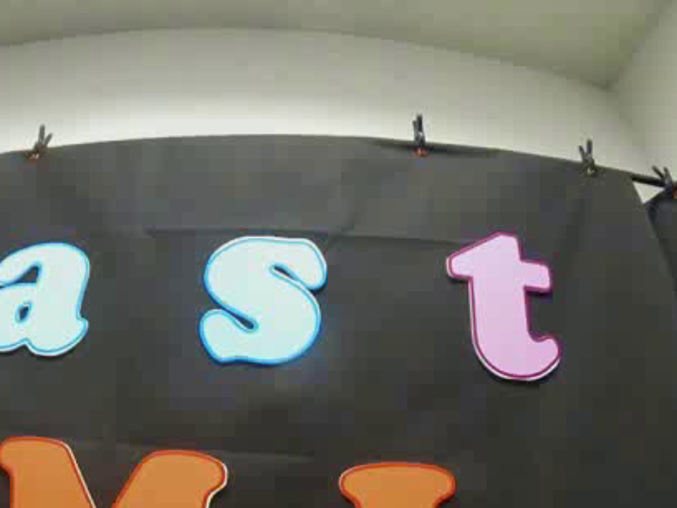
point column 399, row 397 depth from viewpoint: 72.7 cm
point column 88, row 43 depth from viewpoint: 192.7 cm
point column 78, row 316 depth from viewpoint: 74.6 cm
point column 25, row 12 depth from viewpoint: 171.7 cm
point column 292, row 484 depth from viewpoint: 63.8 cm
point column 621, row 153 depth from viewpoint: 220.1 cm
